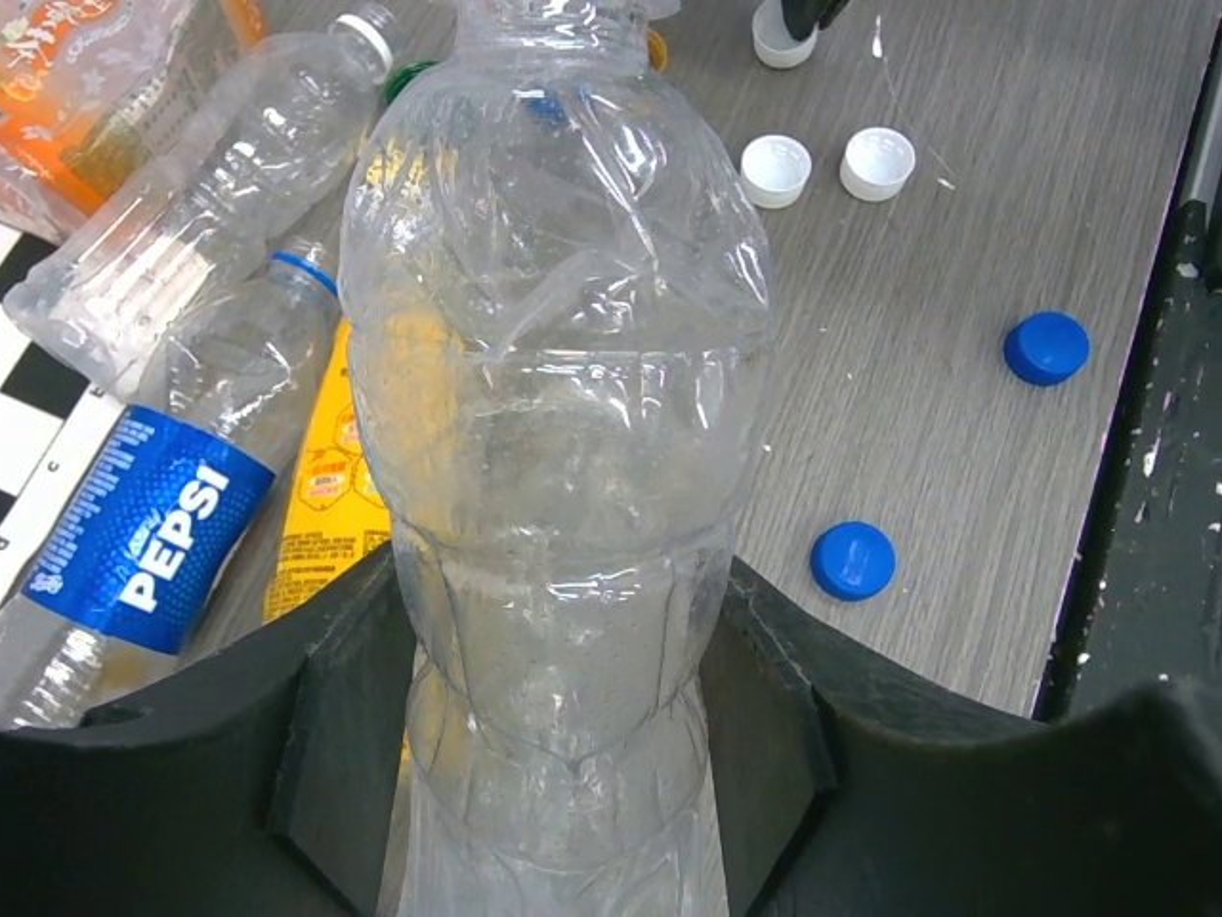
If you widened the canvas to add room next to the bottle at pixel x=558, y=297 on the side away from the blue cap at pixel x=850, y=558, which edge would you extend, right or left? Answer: Left.
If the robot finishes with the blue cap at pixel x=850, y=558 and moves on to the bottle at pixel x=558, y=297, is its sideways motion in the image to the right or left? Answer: Left.
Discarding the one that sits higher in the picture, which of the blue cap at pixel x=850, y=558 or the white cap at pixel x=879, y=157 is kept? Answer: The blue cap.
